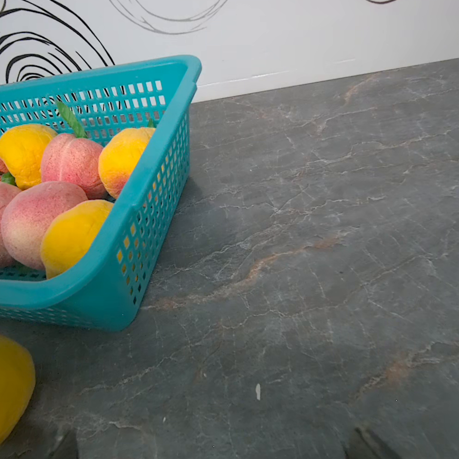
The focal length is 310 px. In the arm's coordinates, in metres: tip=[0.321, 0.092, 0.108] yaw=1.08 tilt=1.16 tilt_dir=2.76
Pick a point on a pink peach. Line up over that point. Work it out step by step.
Pink peach: pixel (69, 162)
Where the gripper would land: (267, 455)
Offset right in the image ~ -0.166 m
Offset up in the image ~ 0.224 m
Image right, in the arm's axes = (cos(yaw), sin(yaw)) = (cos(1.08), sin(1.08)) = (0.471, 0.882)
Image up, in the arm's axes = (-sin(yaw), cos(yaw)) = (-0.882, 0.471)
Move = offset right * image right + offset up * image up = -0.166 * (0.471, 0.882) + 0.224 * (-0.882, 0.471) = (-0.276, -0.041) m
New position = tip + move = (0.321, 0.092) + (-0.276, -0.041) = (0.045, 0.051) m
Distance to move = sqrt((-0.276)**2 + (-0.041)**2) = 0.279 m
Lined up already (within 0.02 m)? 0.279 >= 0.02, so no
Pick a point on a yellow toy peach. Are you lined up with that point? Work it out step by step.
Yellow toy peach: pixel (121, 153)
Where the gripper would land: (267, 455)
Offset right in the image ~ -0.106 m
Offset up in the image ~ 0.212 m
Image right, in the arm's axes = (cos(yaw), sin(yaw)) = (cos(1.08), sin(1.08)) = (0.471, 0.882)
Image up, in the arm's axes = (-sin(yaw), cos(yaw)) = (-0.882, 0.471)
Move = offset right * image right + offset up * image up = -0.106 * (0.471, 0.882) + 0.212 * (-0.882, 0.471) = (-0.237, 0.006) m
New position = tip + move = (0.321, 0.092) + (-0.237, 0.006) = (0.084, 0.098) m
Distance to move = sqrt((-0.237)**2 + 0.006**2) = 0.237 m
Lined up (within 0.02 m)? 0.237 >= 0.02, so no
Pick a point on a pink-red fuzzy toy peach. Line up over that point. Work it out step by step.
Pink-red fuzzy toy peach: pixel (35, 207)
Where the gripper would land: (267, 455)
Offset right in the image ~ -0.168 m
Offset up in the image ~ 0.157 m
Image right, in the arm's axes = (cos(yaw), sin(yaw)) = (cos(1.08), sin(1.08)) = (0.471, 0.882)
Image up, in the arm's axes = (-sin(yaw), cos(yaw)) = (-0.882, 0.471)
Move = offset right * image right + offset up * image up = -0.168 * (0.471, 0.882) + 0.157 * (-0.882, 0.471) = (-0.218, -0.074) m
New position = tip + move = (0.321, 0.092) + (-0.218, -0.074) = (0.103, 0.018) m
Distance to move = sqrt((-0.218)**2 + (-0.074)**2) = 0.230 m
Lined up already (within 0.02 m)? 0.230 >= 0.02, so no
